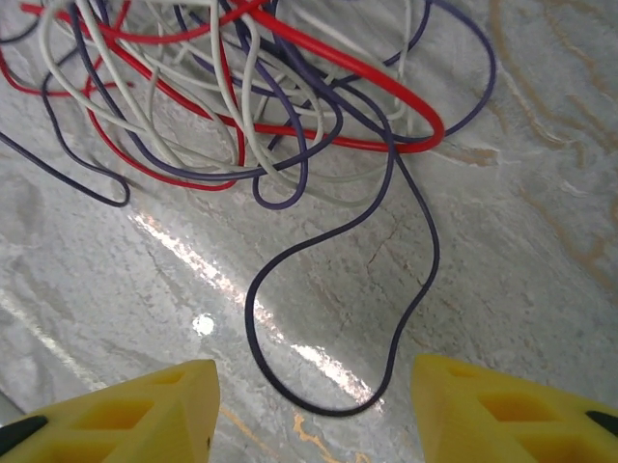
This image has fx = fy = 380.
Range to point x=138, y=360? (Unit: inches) 6.0 in
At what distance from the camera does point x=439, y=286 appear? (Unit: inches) 5.1 in
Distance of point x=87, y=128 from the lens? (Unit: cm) 15.0 cm
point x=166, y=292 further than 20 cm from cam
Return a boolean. False
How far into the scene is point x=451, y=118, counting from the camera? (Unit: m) 0.124 m
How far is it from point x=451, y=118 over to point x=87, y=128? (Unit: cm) 13.8 cm
